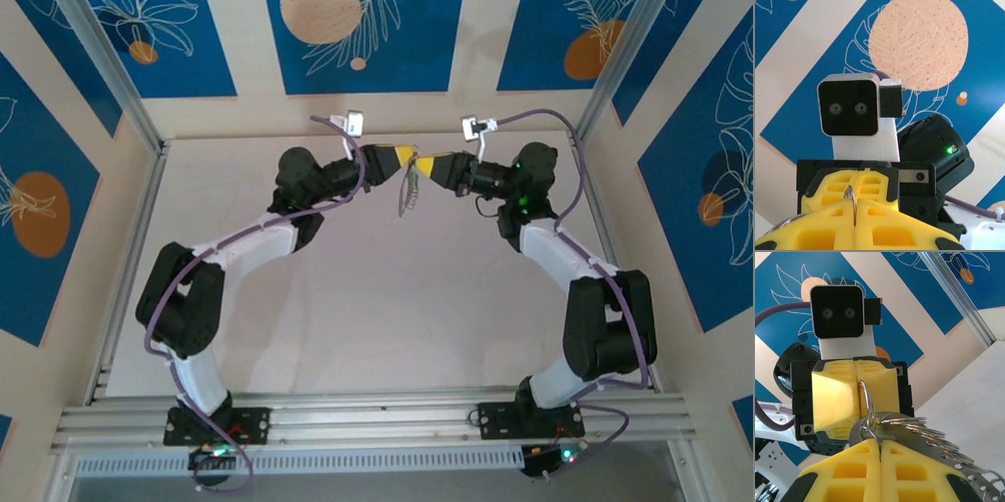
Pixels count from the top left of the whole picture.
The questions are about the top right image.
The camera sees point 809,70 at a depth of 24.2in.
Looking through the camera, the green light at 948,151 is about 10.0in away.
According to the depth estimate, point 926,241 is 2.6in from the camera.
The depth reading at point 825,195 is 5.3in.
